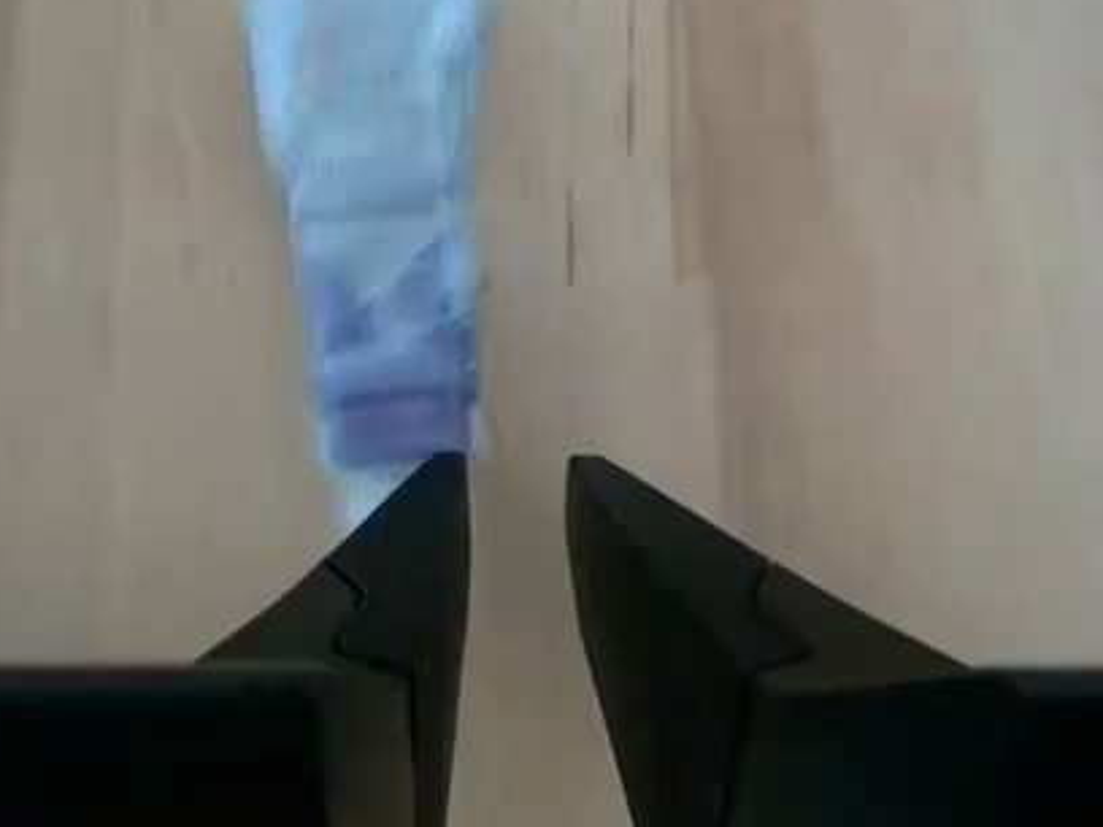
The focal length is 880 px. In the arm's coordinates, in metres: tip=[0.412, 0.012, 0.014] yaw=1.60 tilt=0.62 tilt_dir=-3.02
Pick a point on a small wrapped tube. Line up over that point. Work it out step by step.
Small wrapped tube: pixel (377, 260)
Where the gripper would land: (518, 513)
Gap right in the image ≈ -0.018 m
Gap up in the image ≈ 0.033 m
Image right, in the arm's axes = (cos(yaw), sin(yaw)) = (cos(1.60), sin(1.60)) = (-0.029, 1.000)
Image up, in the arm's axes = (-sin(yaw), cos(yaw)) = (-1.000, -0.029)
Move = gap right × image right + gap up × image up = -0.018 × (-0.029, 1.000) + 0.033 × (-1.000, -0.029) = (-0.032, -0.019) m
Target = tip + move = (0.412, 0.012) + (-0.032, -0.019) = (0.380, -0.007) m
Length of the move = √((-0.032)² + (-0.019)²) = 0.037 m
Already lined up (within 0.02 m)? 0.037 ≥ 0.02, so no
